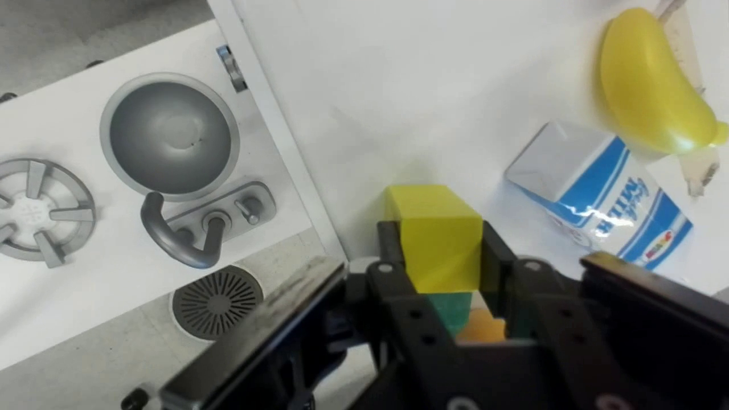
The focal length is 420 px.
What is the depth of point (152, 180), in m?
0.551
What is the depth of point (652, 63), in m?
0.193
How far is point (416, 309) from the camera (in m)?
0.099
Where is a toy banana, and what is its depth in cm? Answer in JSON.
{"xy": [649, 83], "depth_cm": 19.6}
